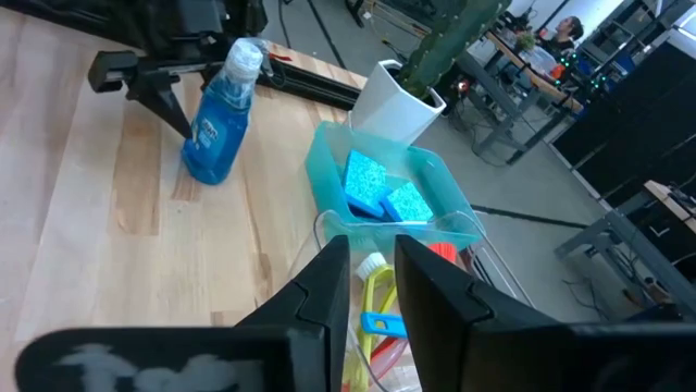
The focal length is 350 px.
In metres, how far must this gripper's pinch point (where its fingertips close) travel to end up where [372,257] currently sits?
0.324

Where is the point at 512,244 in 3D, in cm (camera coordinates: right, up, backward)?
(120.9, -36.8, -255.8)

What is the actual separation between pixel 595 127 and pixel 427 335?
528.8cm

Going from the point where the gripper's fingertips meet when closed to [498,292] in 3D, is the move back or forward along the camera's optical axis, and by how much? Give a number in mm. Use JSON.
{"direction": "back", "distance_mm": 36}

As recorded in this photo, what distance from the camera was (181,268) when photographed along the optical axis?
332 mm

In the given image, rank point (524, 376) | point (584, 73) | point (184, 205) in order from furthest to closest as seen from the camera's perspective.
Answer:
point (584, 73), point (184, 205), point (524, 376)

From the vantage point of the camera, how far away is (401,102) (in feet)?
1.841

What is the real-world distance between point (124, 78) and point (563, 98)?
11.735ft

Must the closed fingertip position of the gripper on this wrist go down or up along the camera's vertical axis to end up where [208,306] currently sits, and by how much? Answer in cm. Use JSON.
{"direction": "down", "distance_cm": 8.4}

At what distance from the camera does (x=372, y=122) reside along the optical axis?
1.968 feet

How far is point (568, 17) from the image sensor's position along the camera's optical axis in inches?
153.35

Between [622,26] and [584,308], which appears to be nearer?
[584,308]

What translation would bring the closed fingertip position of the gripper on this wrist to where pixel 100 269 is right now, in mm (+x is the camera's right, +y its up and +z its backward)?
(-217, -45, -186)

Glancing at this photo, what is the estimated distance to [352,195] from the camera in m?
0.464

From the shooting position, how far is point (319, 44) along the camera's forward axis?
3.448 meters

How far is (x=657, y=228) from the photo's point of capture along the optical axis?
7.696 feet

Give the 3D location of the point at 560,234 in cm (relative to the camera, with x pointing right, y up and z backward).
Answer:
(190.8, -36.5, -312.6)

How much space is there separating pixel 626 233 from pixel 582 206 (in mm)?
1813

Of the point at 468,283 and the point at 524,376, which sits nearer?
the point at 524,376

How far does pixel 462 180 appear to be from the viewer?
2.843 m

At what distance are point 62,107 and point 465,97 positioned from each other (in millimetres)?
3936

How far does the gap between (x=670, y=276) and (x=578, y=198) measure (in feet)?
7.035

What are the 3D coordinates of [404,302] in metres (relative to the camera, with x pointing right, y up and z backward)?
(0.017, -0.032, -0.105)

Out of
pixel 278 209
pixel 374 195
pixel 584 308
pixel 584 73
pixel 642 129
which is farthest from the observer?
pixel 642 129

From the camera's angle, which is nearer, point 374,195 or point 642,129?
point 374,195

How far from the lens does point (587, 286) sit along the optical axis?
2711 mm

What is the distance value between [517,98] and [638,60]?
184.2cm
